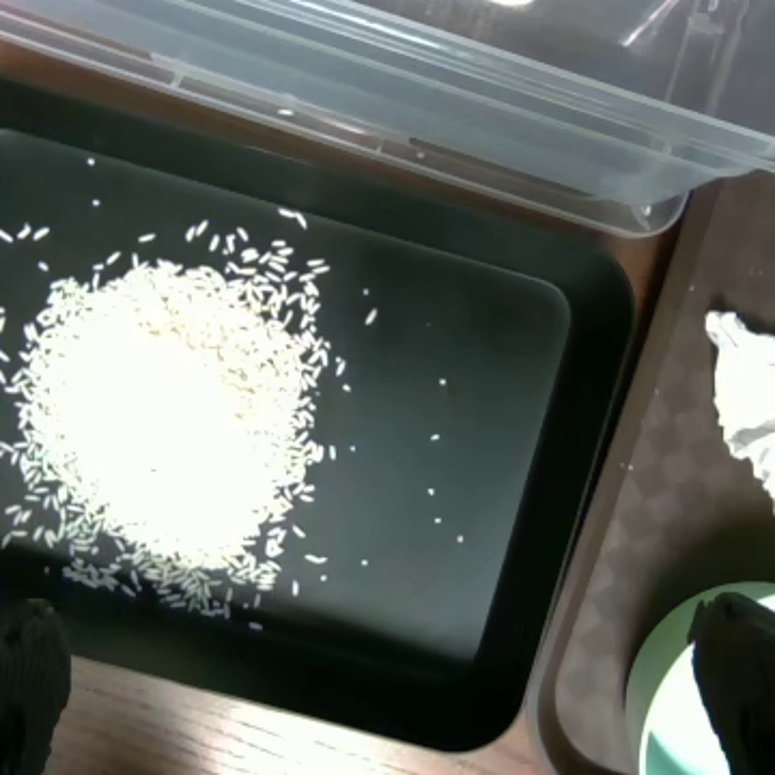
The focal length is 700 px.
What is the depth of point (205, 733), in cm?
28.2
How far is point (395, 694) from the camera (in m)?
0.273
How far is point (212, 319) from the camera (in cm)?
27.4
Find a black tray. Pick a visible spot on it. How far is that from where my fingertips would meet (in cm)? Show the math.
Where the fingertips would meet: pixel (369, 636), depth ≈ 9.5 cm
Black tray: pixel (392, 653), depth ≈ 28.1 cm
Ahead = object depth - fingertip depth = 28.1 - 9.5 = 18.6 cm
Right of the fingertips ≈ 0.8 cm
Down from the fingertips ≈ 7.3 cm
Straight-line distance = √(ahead² + right² + down²) = √(18.6² + 0.8² + 7.3²) = 20.0 cm
